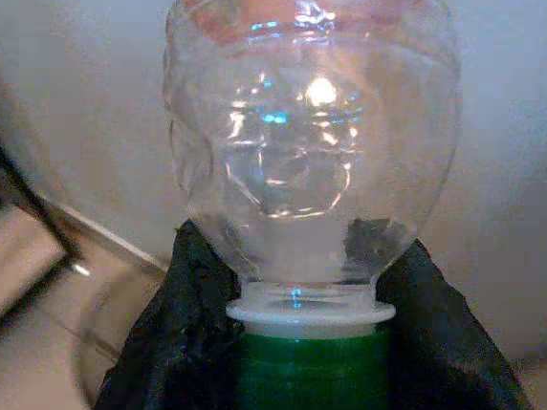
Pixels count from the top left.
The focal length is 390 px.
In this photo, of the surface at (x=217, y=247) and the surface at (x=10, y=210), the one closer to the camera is the surface at (x=217, y=247).
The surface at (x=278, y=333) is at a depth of sixty-two millimetres.
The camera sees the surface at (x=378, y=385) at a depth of sixty-four millimetres.
